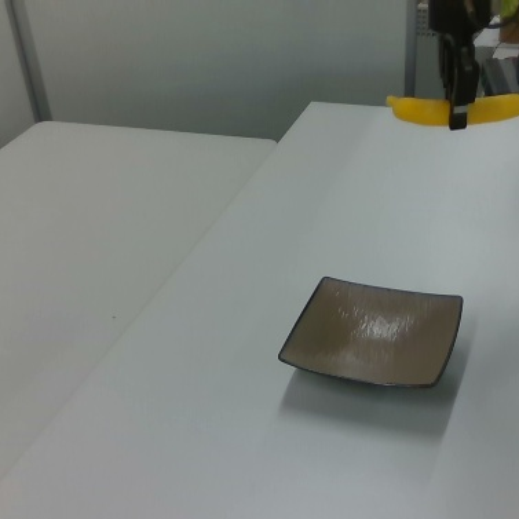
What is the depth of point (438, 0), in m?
1.001
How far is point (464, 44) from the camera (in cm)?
101.9
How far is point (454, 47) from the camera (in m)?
1.025
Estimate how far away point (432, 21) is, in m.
1.024
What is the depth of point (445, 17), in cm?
100.5
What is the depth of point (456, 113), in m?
1.082
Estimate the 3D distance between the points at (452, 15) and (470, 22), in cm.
2.3
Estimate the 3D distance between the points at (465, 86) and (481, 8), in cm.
8.9
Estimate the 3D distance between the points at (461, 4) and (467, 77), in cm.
8.4
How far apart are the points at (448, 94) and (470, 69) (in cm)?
10.7
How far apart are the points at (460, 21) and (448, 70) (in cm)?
6.7
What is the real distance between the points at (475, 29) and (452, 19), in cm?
3.2
